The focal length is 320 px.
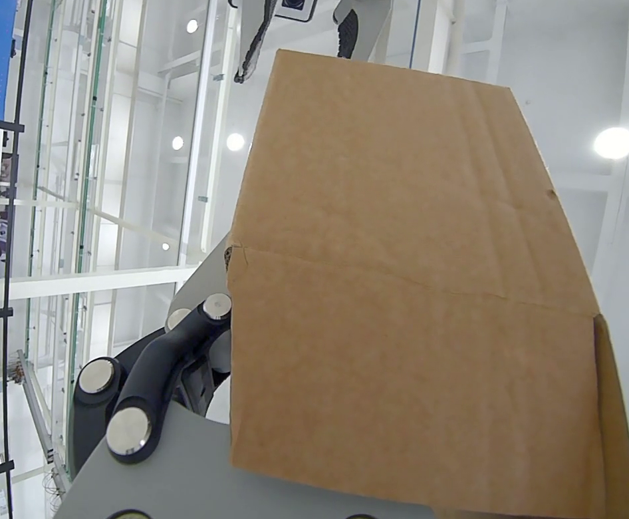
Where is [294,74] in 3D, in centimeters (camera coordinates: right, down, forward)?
(-0.6, -5.2, 8.5)

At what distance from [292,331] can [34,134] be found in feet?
18.328

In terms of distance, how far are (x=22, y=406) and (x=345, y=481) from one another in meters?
6.129

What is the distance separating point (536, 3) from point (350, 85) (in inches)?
165.98

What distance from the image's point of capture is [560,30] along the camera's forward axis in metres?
2.839

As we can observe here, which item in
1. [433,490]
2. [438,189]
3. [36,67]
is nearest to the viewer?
[433,490]

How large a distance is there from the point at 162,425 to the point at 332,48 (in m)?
4.480

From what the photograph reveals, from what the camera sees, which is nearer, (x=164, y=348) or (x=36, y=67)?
(x=164, y=348)

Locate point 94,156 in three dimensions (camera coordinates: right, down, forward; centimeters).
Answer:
(-311.8, -140.2, 390.3)

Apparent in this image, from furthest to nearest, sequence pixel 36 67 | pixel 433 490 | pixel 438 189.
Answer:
pixel 36 67 > pixel 438 189 > pixel 433 490

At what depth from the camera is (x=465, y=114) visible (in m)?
0.087

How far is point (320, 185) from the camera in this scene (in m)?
0.071

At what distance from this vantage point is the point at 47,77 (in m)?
3.529

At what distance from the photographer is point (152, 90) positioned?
3.954 meters

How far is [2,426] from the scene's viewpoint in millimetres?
2258

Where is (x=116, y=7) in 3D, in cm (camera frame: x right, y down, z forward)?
(-254.8, -323.2, 331.5)

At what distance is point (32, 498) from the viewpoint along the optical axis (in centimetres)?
418.1

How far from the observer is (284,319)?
0.061 metres

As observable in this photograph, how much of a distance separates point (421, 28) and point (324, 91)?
4.195 meters

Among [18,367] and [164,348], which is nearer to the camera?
[164,348]

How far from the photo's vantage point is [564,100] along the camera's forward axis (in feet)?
9.982

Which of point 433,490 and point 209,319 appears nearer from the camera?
point 433,490

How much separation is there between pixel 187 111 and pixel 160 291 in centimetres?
264.6
